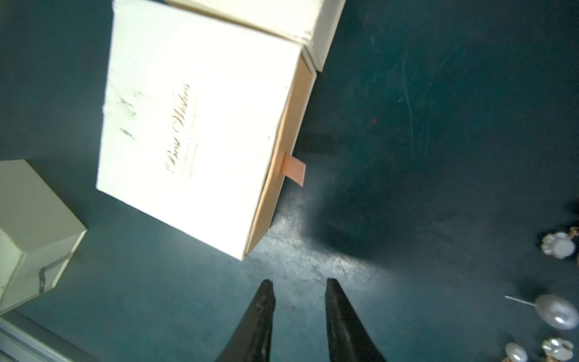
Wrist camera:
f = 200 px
side shift to align with the box at [210, 83]	left: 4 cm
the box at [210, 83] offset from the jaw tips along pointing direction	3 cm
